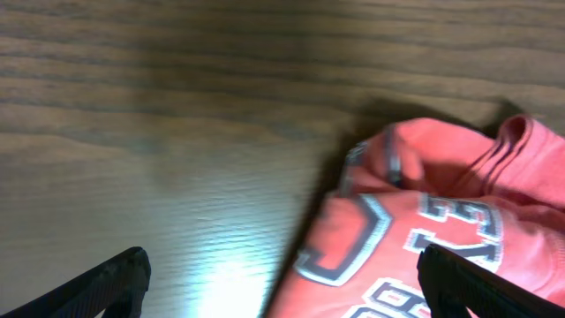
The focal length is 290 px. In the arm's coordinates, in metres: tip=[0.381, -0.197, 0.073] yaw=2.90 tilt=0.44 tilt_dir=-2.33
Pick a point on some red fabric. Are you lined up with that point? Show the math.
Red fabric: at (468, 176)
Spot straight below the gripper: (252, 204)
Offset right in the image: about 0.137 m
Offset up in the image: about 0.017 m
Image right, in the arm's axes = (cos(yaw), sin(yaw)) = (cos(2.90), sin(2.90)) = (-0.971, 0.239)
Image up, in the arm's axes = (-sin(yaw), cos(yaw)) = (-0.239, -0.971)
Move = offset right * image right + offset up * image up = 0.137 * (-0.971, 0.239) + 0.017 * (-0.239, -0.971) = (-0.137, 0.016) m
Goal = tip + move = (0.381, -0.197) + (-0.137, 0.016) = (0.244, -0.181) m
Length of the move = sqrt((-0.137)^2 + 0.016^2) = 0.138 m
Lined up (within 0.02 m)? 0.138 >= 0.02, so no
